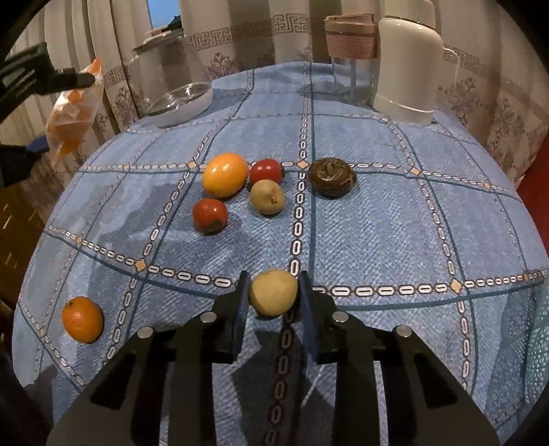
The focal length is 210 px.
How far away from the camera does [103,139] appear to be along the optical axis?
1.785ft

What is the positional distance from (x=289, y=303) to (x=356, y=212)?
0.097m

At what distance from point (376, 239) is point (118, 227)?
249 millimetres

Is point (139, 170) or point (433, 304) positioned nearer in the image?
point (433, 304)

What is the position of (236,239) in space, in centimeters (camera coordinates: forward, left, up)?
(16.1, 2.8, -1.1)

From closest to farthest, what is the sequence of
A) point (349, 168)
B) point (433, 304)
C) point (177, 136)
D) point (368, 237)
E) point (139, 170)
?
point (433, 304)
point (368, 237)
point (349, 168)
point (139, 170)
point (177, 136)

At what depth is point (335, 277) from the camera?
132 mm

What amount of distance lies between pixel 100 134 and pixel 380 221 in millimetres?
862

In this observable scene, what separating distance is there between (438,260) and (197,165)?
0.847 ft

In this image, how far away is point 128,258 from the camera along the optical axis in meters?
0.160

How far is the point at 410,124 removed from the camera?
0.250m

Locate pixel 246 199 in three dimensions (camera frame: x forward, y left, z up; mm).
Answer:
(187, 22, 22)

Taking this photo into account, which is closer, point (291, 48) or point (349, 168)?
point (349, 168)

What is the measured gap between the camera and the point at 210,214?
0.154 m

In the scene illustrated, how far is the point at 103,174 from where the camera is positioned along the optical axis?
249 mm

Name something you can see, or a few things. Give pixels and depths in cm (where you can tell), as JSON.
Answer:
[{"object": "pale yellow-green fruit", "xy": [273, 292], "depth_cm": 10.4}, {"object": "dark brown fruit", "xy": [331, 177], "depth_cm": 16.6}, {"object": "loose orange", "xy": [82, 320]}, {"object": "large orange fruit", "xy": [225, 175], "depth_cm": 17.3}, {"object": "white thermos", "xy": [408, 65]}, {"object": "small yellowish fruit", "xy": [268, 197], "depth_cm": 15.9}]

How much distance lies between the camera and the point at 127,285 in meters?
0.142

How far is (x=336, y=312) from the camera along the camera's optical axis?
0.080 metres
